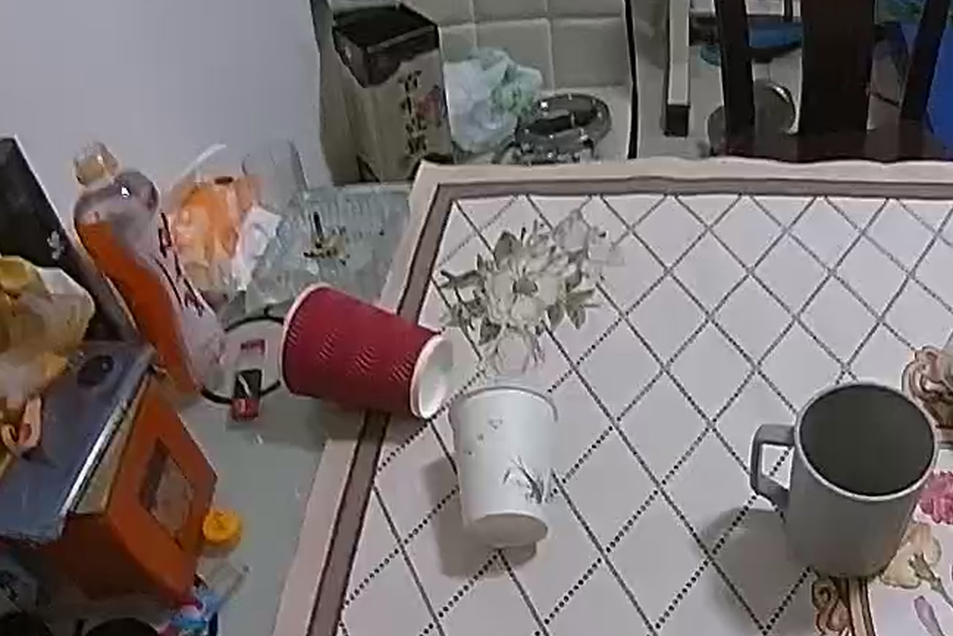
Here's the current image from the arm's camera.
Question: Do you know how wide the white paper cup at (504, 467) is?
Answer: 65mm.

Question: Please tell me the depth of the white paper cup at (504, 467) as seen from the camera.
Answer: 554mm.

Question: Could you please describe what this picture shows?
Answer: The picture shows a table with a patterned cloth holding several cups, beside a cluttered surface with a bottle, boxes and plastic bags, and a dark chair in the background.

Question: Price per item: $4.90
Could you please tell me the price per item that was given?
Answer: $4.90 per item

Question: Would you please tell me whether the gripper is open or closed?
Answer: The gripper isn't visible in this photo, so I can't tell whether it is open or closed.

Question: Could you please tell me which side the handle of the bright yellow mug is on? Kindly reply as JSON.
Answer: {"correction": "The mug with a handle is grey, not bright yellow.", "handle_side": "left"}

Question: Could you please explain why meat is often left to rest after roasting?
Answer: Resting lets the juices settle and redistribute, so less liquid is lost when the meat is carved.

